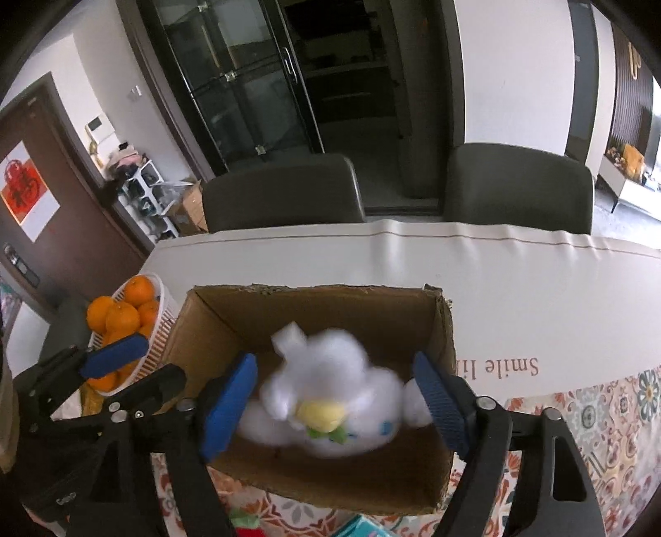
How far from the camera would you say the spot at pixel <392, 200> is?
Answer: 157.7 cm.
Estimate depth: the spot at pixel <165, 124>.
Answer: 105.4 cm.
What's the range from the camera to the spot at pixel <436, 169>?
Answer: 132.0 cm.
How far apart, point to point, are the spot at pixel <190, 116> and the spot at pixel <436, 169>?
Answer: 151.9 cm.
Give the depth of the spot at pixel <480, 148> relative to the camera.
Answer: 36.1 cm.
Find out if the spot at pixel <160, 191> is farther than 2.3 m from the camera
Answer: Nope.
